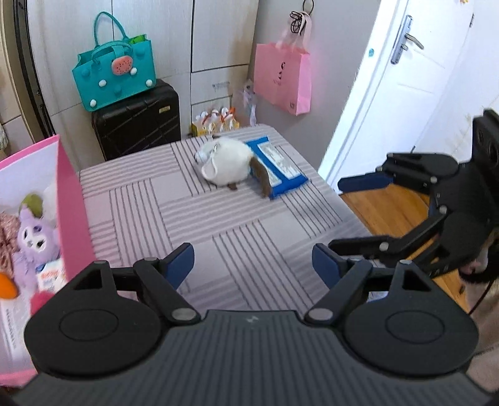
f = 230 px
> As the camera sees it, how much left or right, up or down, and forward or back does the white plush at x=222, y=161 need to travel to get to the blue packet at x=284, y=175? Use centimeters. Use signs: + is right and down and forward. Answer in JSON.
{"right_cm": 9.5, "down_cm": 1.5, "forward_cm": 5.9}
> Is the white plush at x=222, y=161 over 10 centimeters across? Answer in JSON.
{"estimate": false}
